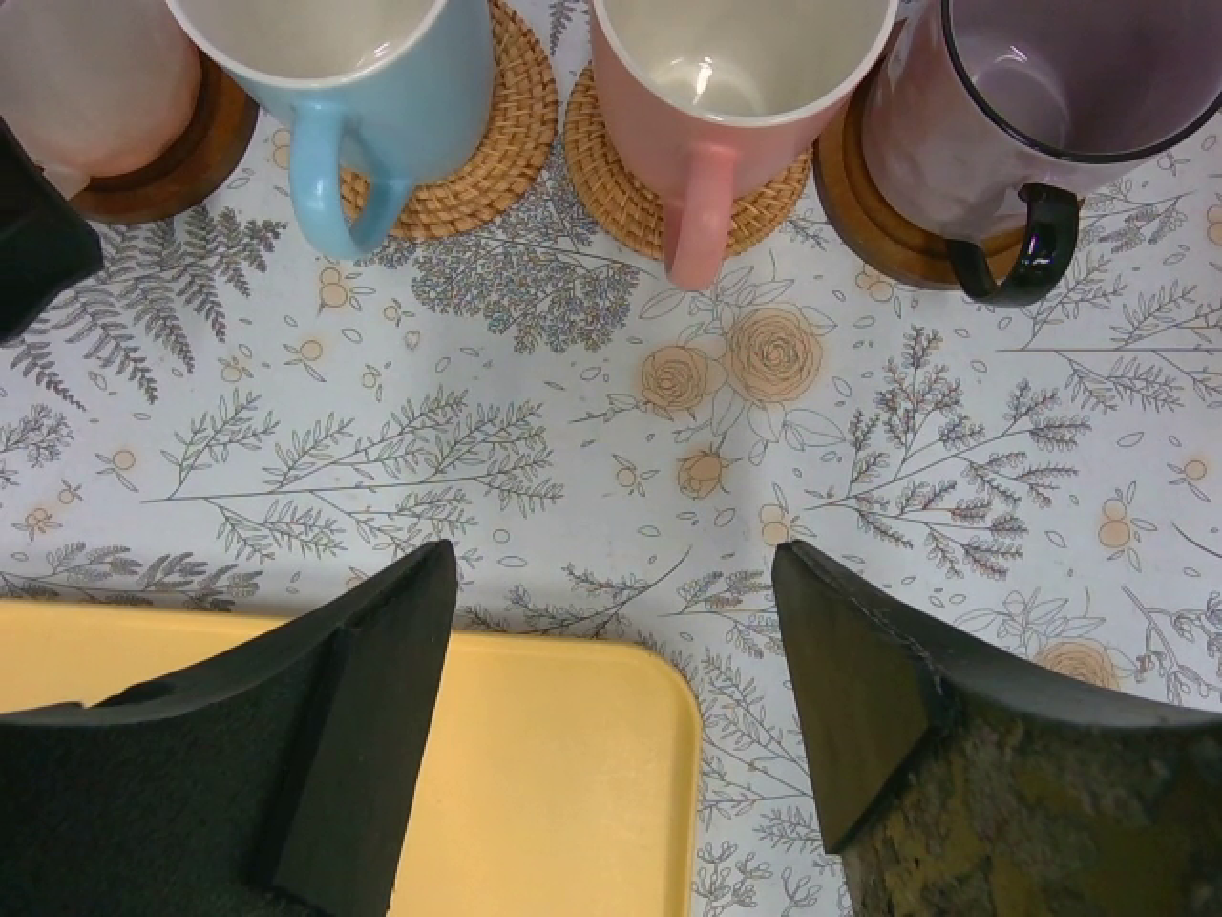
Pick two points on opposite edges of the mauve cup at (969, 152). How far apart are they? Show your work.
Real size ≈ 9.8 cm
Opposite edges: (863, 152), (1161, 152)
Size in pixels = 1161 - 863 = 298 px
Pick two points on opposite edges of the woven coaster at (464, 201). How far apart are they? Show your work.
Real size ≈ 8.6 cm
Opposite edges: (452, 234), (535, 37)
Size in pixels = sqrt((535 - 452)^2 + (234 - 37)^2) = 214 px
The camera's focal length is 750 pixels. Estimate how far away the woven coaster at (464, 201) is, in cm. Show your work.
Depth = focal length * real size / size in pixels = 750 * 8.6 / 214 = 30.1 cm
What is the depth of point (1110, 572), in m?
0.301
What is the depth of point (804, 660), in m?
0.130
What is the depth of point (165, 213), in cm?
29.5
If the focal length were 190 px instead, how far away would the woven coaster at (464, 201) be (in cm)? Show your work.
Depth = focal length * real size / size in pixels = 190 * 8.6 / 214 = 7.6 cm
